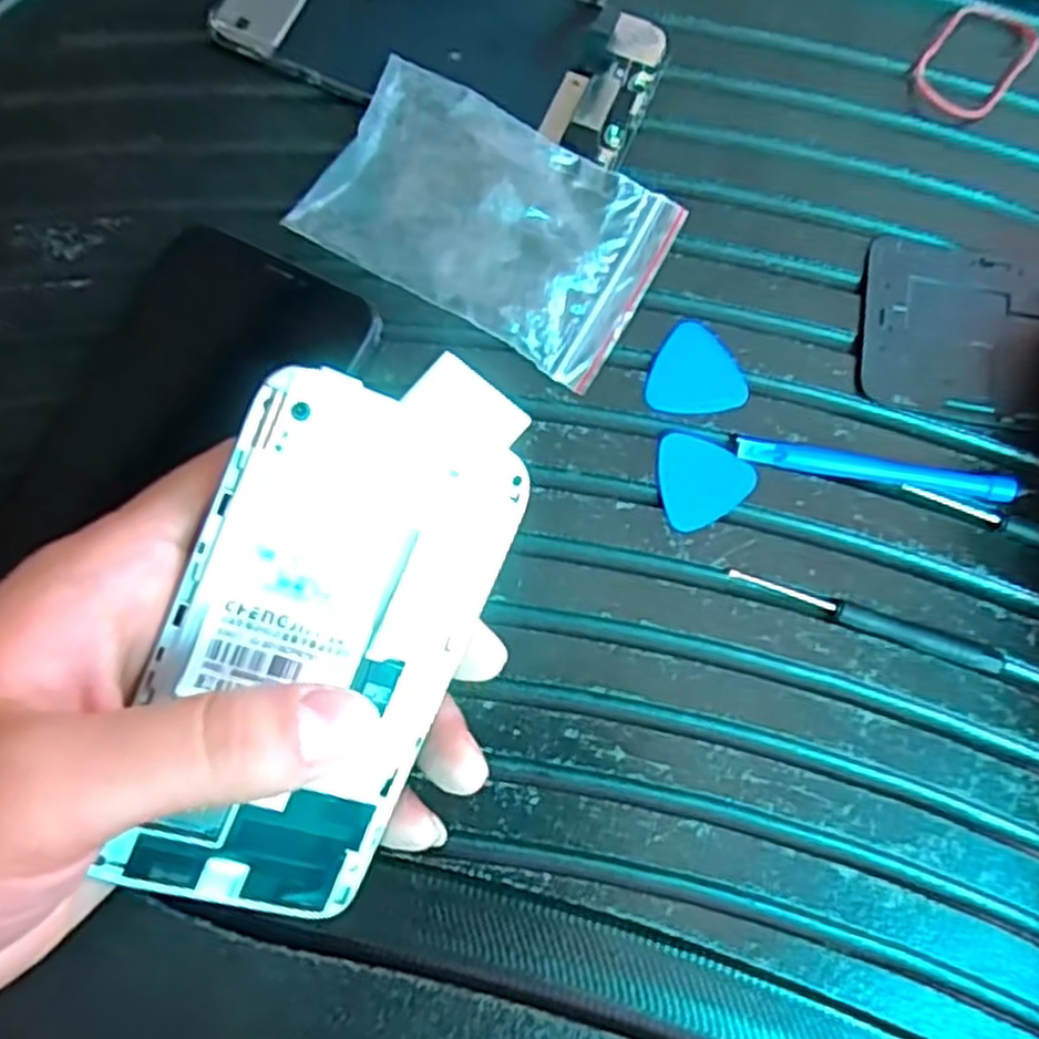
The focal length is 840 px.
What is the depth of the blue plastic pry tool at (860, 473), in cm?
25.6
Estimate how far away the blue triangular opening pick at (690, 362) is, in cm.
26.4
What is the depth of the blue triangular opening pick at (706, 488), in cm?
25.6
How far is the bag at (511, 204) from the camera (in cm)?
26.6
